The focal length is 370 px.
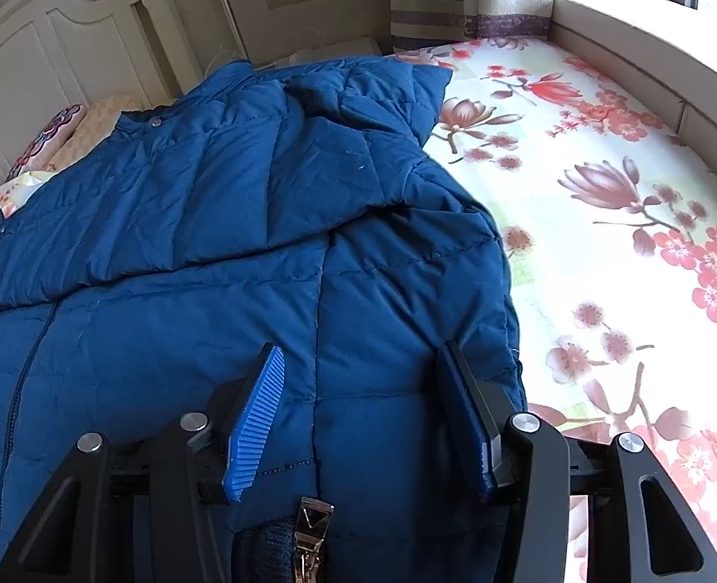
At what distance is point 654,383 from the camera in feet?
0.351

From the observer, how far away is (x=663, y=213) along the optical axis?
0.495 feet

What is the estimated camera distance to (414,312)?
12.5 centimetres

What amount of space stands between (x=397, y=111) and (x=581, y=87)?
19.3cm

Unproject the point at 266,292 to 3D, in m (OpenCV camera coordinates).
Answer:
(-0.036, 0.001, 0.144)

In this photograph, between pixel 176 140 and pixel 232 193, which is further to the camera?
pixel 176 140

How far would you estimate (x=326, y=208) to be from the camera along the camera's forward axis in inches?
5.95

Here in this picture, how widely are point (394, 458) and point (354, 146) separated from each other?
13.6cm

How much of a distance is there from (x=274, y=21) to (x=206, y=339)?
1042 millimetres

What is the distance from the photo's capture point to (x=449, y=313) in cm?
12.3

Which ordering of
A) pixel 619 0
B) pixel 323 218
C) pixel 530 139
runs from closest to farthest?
pixel 323 218
pixel 530 139
pixel 619 0

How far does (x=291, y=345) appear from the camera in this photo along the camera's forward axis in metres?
0.128

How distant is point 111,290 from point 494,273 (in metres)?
0.191

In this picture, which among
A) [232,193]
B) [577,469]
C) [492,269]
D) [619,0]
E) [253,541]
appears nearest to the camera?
[577,469]

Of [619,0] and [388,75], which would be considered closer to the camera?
[388,75]

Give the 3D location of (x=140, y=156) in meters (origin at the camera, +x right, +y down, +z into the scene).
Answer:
(-0.174, -0.104, 0.241)

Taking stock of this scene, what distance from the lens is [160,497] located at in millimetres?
54

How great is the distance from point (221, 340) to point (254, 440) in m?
0.060

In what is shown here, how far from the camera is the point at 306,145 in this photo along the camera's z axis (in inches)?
7.23

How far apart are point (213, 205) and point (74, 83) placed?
4.114 feet

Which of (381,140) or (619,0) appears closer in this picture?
(381,140)

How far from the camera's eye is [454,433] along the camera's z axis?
9.2 cm

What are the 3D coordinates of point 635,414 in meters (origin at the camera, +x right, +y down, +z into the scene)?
(0.103, 0.048, 0.103)
